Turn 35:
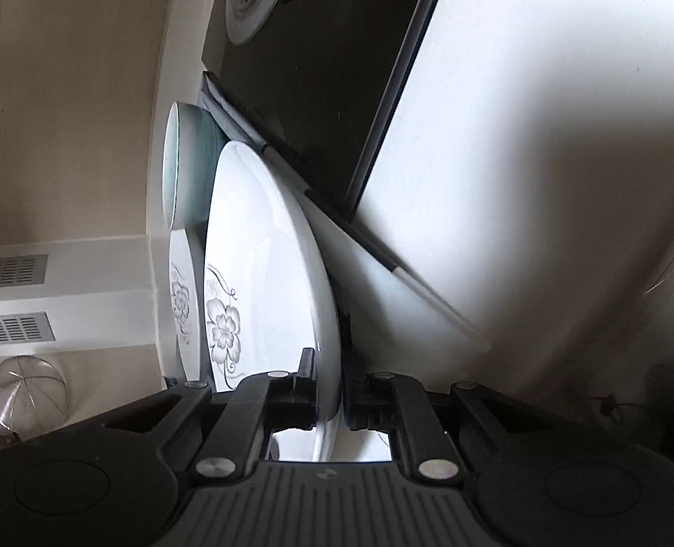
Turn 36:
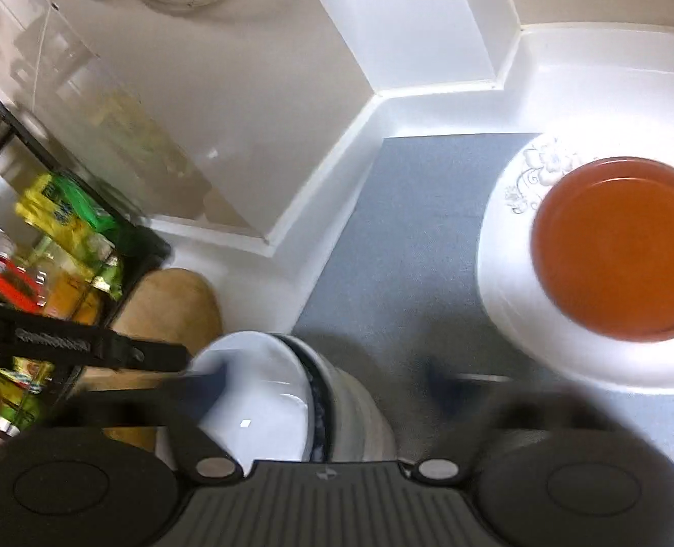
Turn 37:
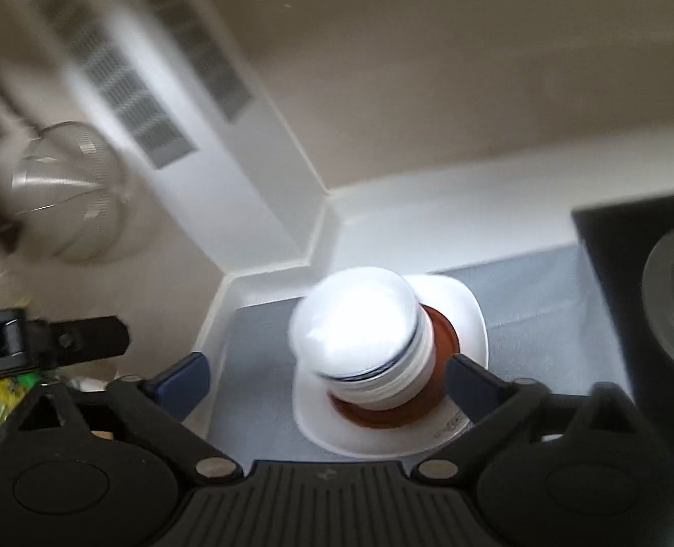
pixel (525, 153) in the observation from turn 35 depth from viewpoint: 90 millimetres.
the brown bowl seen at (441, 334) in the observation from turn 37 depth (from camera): 387 millimetres.
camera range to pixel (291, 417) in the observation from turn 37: 433 millimetres.
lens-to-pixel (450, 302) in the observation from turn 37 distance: 403 millimetres.
